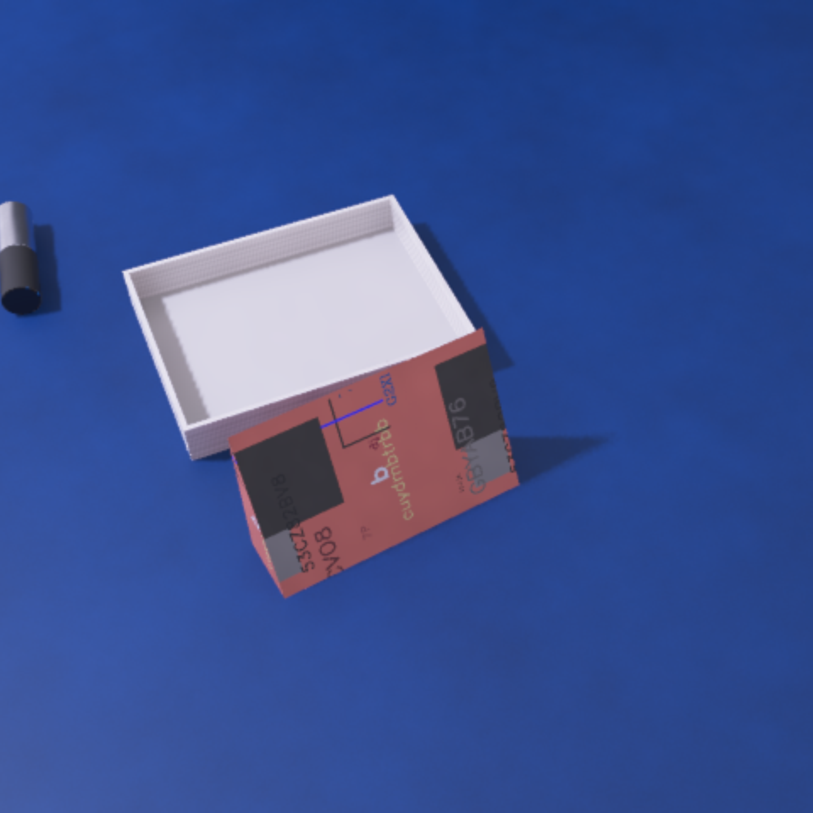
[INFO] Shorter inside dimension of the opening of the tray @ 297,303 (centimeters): 8 cm
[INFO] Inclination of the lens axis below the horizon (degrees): 50 degrees
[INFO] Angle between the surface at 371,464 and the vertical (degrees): 24 degrees
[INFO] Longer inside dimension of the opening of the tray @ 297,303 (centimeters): 10 cm
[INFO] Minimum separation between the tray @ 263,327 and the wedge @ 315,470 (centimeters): 3 cm
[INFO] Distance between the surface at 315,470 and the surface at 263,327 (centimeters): 10 cm
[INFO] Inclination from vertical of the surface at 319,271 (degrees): 90 degrees
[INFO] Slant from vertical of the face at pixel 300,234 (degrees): 1 degree
